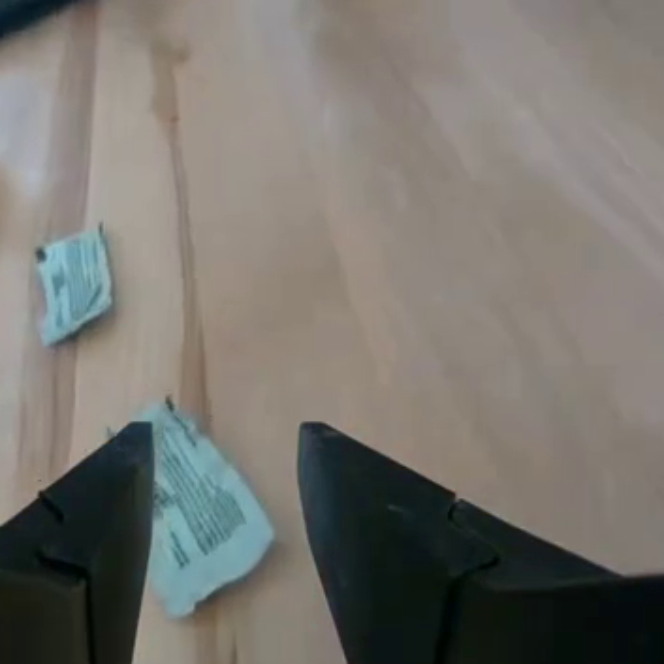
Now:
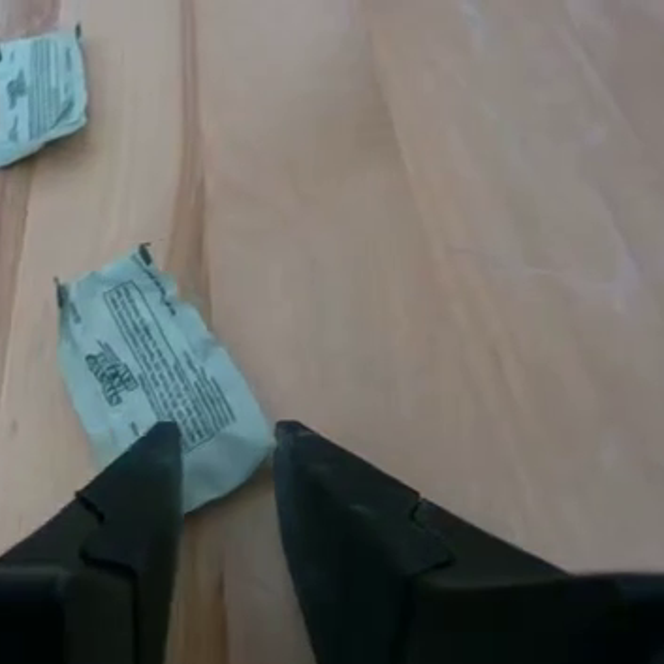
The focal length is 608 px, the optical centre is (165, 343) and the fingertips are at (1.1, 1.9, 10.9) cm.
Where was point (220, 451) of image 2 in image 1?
[236, 545]
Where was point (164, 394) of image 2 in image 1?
[193, 507]
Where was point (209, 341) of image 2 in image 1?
[222, 464]
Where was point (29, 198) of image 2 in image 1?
[75, 367]
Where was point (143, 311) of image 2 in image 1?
[172, 445]
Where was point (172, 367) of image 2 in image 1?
[197, 486]
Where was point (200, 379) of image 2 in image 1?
[218, 493]
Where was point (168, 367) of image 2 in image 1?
[194, 486]
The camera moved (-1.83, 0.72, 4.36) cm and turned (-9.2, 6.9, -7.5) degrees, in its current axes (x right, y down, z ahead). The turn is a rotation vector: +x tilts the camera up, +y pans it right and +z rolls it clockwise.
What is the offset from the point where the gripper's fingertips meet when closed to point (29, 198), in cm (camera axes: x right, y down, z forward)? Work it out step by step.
Match in image 1: (75, 367)
Lens distortion: small
Corrected for the turn = (75, 367) rotated by (9.2, -6.9, 7.5) degrees = (1, 251)
Parallax in y = 251 - 198 = 53 px
Pixels from centre = 251 - 343 = -92 px
Depth = (focal length * move down - pixels from centre * move ahead) / parallax = (608 * 0.72 - (-92) * 4.36) / 53 = (437.76 - (-401.12)) / 53 = 838.88 / 53 = 15.8 cm
Right of the camera = (x - centre x) * depth / focal length = (29 - 165) * 15.8 / 608 = -3.5 cm
Down from the camera = (y - centre y) * depth / focal length = (198 - 343) * 15.8 / 608 = -3.8 cm
From the fingertips = (right, down, depth) - fingertips = (-3.5, -3.8, 15.8) - (1.1, 1.9, 10.9) = (-4.6, -5.7, 4.9) cm
Between the fingers? no
